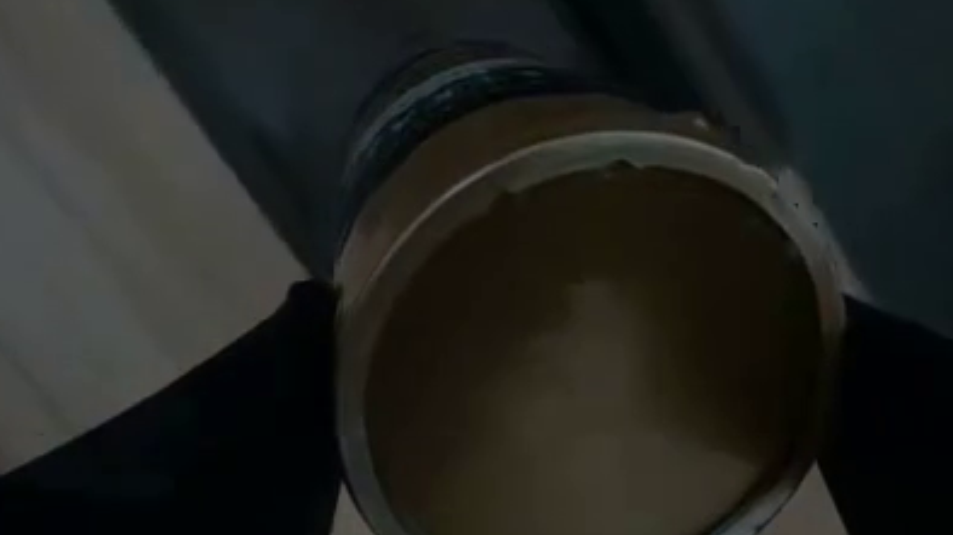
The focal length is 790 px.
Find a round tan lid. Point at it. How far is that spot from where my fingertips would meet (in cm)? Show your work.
Where the fingertips would meet: pixel (590, 311), depth ≈ 10.9 cm
Round tan lid: pixel (596, 354), depth ≈ 9.2 cm
Forward = object depth - fingertip depth = 9.2 - 10.9 = -1.7 cm
Right of the fingertips ≈ -0.1 cm
Down from the fingertips ≈ 0.2 cm
Distance = sqrt(forward^2 + right^2 + down^2) = sqrt((-1.7)^2 + (-0.1)^2 + 0.2^2) = 1.7 cm
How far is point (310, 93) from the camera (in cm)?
27.2
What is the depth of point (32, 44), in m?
0.250
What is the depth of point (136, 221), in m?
0.260
